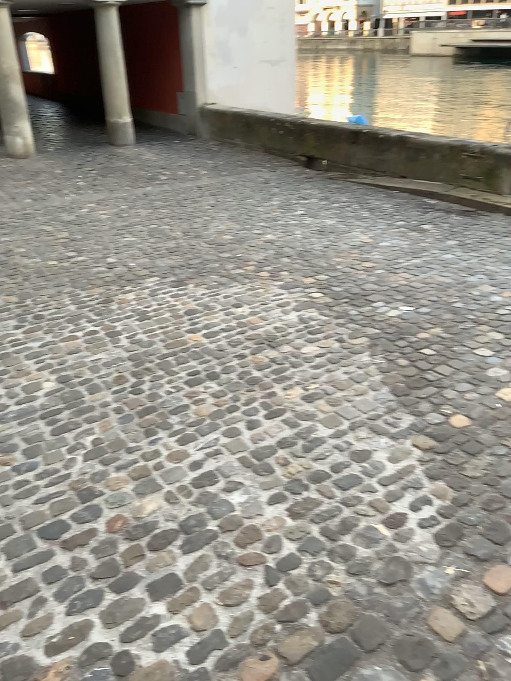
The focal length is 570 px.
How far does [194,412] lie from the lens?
8.60ft

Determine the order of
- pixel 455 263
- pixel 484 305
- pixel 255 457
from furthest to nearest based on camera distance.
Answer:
1. pixel 455 263
2. pixel 484 305
3. pixel 255 457

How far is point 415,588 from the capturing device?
1742 millimetres

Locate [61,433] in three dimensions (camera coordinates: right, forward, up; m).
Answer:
(-0.84, 2.46, -0.41)

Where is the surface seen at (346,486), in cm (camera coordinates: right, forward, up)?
(34, 216, -56)

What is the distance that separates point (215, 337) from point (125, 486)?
4.29 feet

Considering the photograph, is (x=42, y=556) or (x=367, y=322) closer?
(x=42, y=556)

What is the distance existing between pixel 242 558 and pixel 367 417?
986mm

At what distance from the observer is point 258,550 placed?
1882 millimetres

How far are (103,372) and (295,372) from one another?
0.99 meters

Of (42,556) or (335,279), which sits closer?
(42,556)

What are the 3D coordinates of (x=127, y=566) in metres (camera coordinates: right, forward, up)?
(-0.41, 1.83, -0.74)

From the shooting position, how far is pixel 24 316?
3.56m

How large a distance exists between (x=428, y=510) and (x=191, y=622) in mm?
918

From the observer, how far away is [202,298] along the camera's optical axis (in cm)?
385

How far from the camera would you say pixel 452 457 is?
7.60 feet

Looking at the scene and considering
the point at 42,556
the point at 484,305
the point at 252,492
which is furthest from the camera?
the point at 484,305

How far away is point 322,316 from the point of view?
359 cm

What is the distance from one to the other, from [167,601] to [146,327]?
1.96 metres

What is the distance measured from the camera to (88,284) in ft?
13.3

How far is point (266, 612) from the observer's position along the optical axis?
65.9 inches

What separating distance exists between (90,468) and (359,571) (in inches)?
43.7

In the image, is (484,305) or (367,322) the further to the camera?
(484,305)
